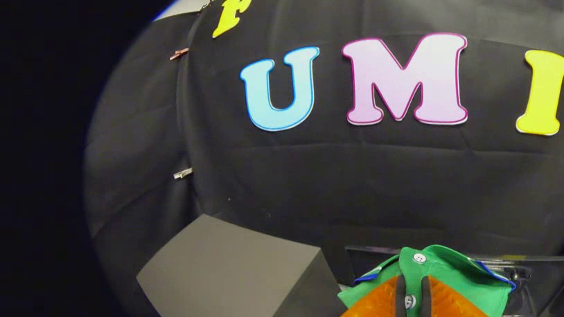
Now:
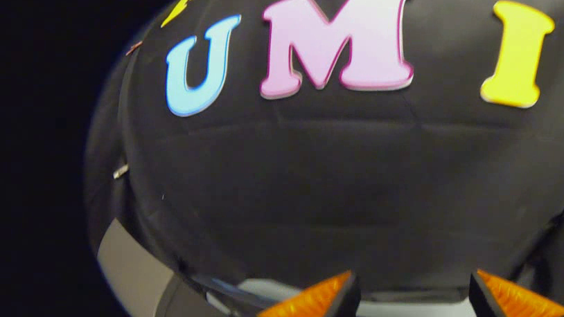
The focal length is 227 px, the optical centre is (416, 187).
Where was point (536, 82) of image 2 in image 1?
[557, 116]
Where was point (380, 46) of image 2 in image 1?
[443, 92]
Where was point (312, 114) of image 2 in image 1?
[389, 140]
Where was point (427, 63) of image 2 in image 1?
[477, 104]
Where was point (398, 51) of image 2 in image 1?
[456, 97]
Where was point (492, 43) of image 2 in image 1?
[524, 86]
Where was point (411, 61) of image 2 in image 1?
[466, 105]
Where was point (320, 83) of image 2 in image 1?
[398, 116]
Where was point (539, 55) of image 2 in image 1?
[559, 92]
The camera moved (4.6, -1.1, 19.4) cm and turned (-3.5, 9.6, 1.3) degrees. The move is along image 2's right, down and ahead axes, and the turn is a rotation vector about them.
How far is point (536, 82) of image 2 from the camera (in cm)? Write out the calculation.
In image 1: (557, 116)
Lens distortion: too large to triangulate
Depth by eye ≈ 45.3 cm
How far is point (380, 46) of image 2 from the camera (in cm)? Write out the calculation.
In image 1: (443, 92)
Lens distortion: too large to triangulate
Depth by eye ≈ 38.8 cm
